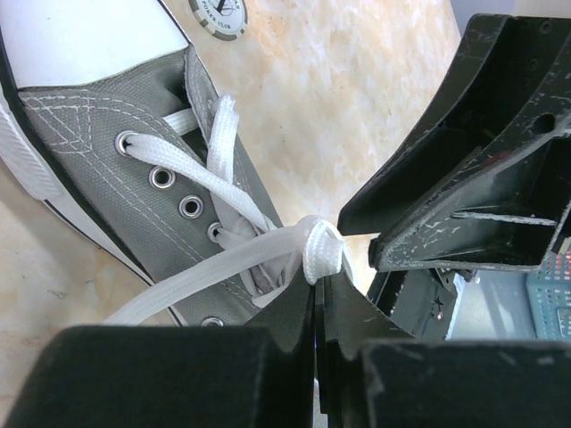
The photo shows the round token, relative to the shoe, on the right.
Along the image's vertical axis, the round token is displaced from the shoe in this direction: up.
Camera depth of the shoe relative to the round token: closer.
